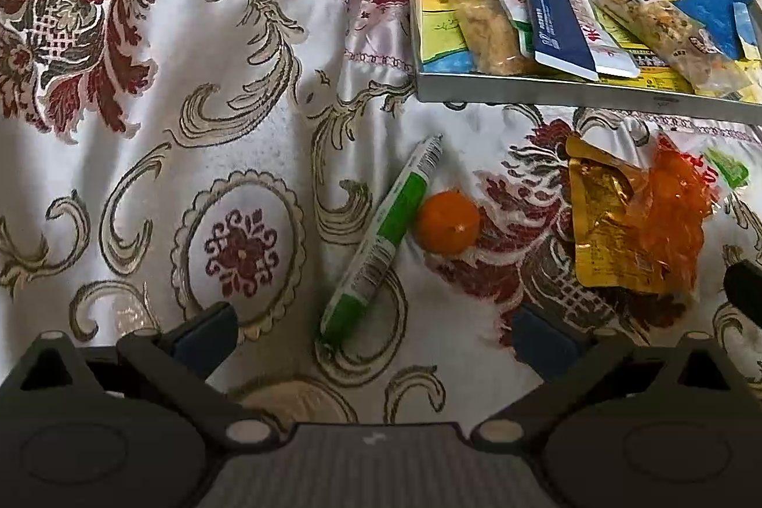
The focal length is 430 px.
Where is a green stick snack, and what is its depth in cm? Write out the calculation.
Pixel: (384, 241)
Opposite edges: (365, 231), (397, 248)
Size in the image = sqrt((397 - 365)^2 + (248 - 231)^2) = 36 px
Physical size ≈ 1.9 cm
Distance = focal length * physical size / size in the image = 430 * 1.9 / 36 = 22.7 cm
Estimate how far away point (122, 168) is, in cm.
21.4
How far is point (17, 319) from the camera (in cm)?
12.3
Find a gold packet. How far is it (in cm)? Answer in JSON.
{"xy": [605, 229], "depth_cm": 22.1}
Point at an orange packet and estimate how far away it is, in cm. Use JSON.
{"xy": [668, 206], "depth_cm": 22.1}
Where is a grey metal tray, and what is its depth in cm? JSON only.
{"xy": [593, 96], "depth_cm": 26.9}
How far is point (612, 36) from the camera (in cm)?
29.1
